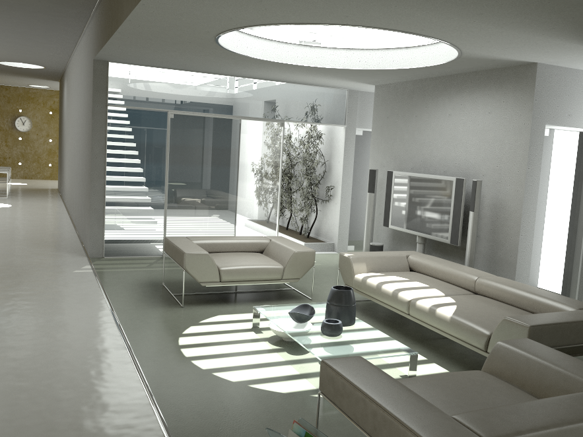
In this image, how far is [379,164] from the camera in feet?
28.2

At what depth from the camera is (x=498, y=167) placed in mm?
6361

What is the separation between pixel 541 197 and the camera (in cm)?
635

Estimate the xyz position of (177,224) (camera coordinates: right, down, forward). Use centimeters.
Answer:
(-167, 8, 862)

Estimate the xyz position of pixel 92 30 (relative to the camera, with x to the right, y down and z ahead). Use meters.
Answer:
(-2.70, -2.55, 8.03)

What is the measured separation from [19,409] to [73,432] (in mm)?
487

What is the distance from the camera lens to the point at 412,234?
25.6 ft

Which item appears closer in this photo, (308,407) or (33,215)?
(308,407)

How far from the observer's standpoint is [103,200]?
821 centimetres

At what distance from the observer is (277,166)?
9126 millimetres

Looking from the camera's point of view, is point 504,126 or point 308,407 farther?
point 504,126

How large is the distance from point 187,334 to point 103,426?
5.73ft

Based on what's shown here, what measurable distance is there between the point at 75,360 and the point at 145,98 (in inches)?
186

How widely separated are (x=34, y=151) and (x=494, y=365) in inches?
834

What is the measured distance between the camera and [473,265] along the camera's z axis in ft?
20.7

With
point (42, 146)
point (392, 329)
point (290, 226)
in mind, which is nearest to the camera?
point (392, 329)

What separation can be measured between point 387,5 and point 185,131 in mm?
4965

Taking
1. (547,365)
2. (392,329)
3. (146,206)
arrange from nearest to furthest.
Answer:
(547,365) → (392,329) → (146,206)

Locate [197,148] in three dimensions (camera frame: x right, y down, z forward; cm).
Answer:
(-137, -103, 859)

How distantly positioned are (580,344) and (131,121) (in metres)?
6.33

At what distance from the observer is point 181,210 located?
28.3 ft

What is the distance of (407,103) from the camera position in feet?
26.1
